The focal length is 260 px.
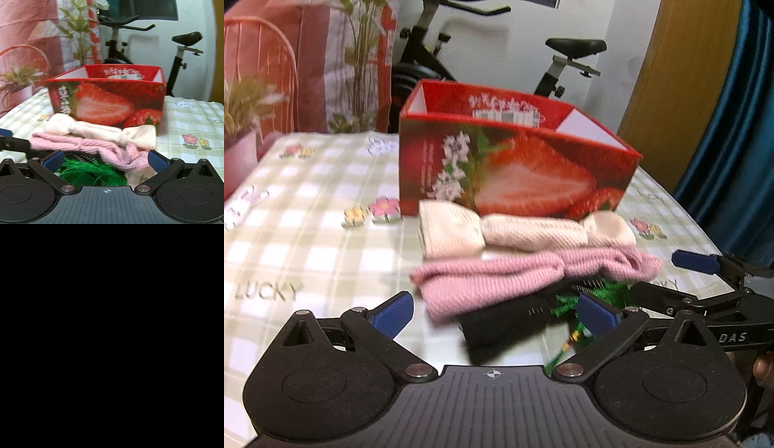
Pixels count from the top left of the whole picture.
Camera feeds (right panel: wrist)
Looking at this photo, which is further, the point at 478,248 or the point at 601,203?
the point at 601,203

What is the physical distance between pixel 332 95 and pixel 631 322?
32.20 inches

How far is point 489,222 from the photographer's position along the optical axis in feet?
0.936

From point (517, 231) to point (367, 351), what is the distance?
0.223 meters

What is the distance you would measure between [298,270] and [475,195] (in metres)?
0.221

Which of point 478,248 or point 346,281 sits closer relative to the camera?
point 346,281

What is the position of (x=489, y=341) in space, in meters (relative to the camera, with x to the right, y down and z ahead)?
(-0.005, 0.086, 0.195)

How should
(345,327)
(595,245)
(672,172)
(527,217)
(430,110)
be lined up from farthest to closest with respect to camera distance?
(672,172) > (430,110) > (527,217) > (595,245) > (345,327)

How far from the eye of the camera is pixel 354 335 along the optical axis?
0.073m

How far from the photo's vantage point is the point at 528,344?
0.706 ft

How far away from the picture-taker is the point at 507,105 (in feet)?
1.442

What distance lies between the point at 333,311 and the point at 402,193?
0.153 metres

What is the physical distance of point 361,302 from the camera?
20.8 cm

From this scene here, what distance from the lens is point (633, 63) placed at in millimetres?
721

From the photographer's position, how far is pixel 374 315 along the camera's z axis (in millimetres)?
98

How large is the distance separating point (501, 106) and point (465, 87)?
7.9 cm

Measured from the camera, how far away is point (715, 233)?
61.6 cm

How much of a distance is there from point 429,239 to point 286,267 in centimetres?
16.8

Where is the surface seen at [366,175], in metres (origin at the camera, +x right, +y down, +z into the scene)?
(-0.201, -0.091, 0.356)

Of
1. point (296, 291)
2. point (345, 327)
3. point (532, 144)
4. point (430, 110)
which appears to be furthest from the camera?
point (430, 110)

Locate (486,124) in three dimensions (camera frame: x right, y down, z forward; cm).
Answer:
(-1.0, -11.1, 24.3)

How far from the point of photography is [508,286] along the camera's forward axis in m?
0.214

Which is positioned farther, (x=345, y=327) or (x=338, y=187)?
(x=338, y=187)
